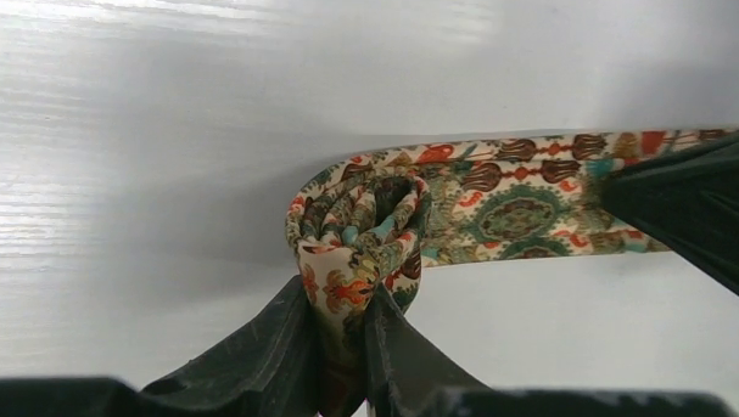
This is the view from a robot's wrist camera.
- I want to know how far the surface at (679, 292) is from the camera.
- The surface at (679, 292) appears at a camera distance of 27.6 cm.
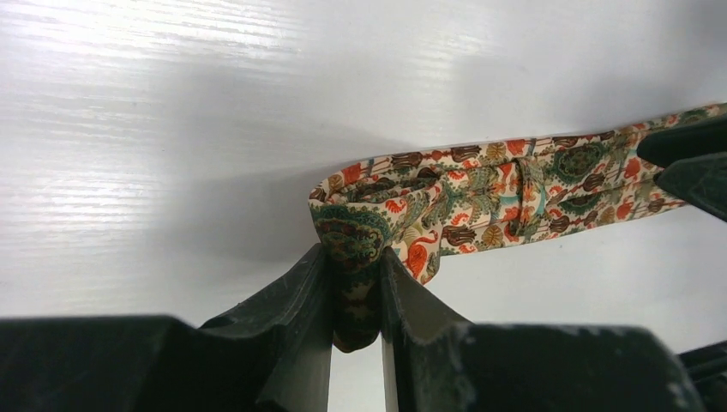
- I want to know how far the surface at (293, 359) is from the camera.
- The surface at (293, 359) appears at a camera distance of 6.6 cm.
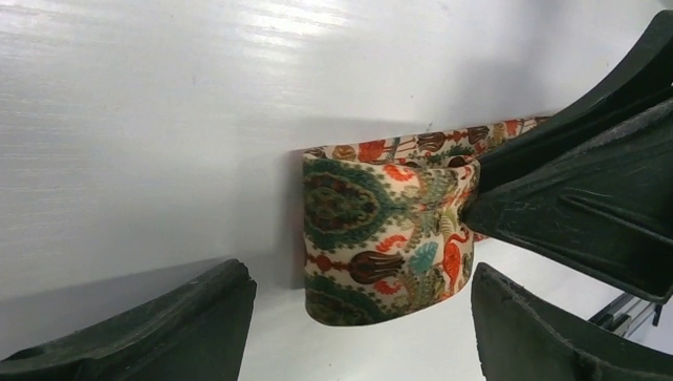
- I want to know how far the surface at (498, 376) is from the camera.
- The surface at (498, 376) appears at a camera distance of 10.9 cm.
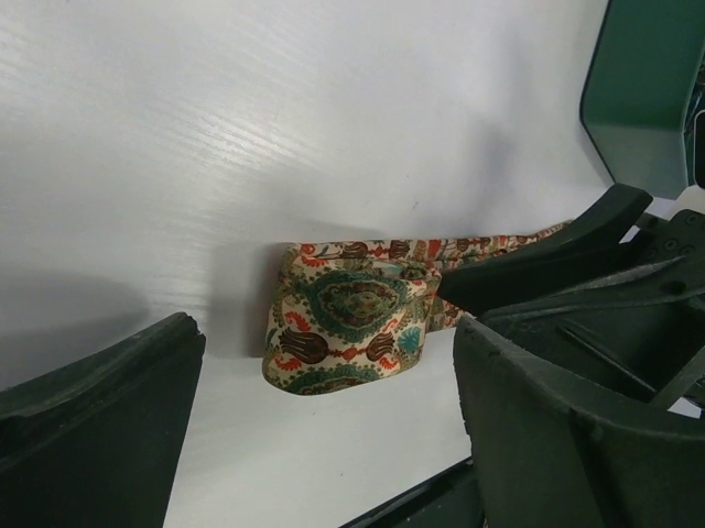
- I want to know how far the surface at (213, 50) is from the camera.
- The surface at (213, 50) appears at a camera distance of 14.8 cm.
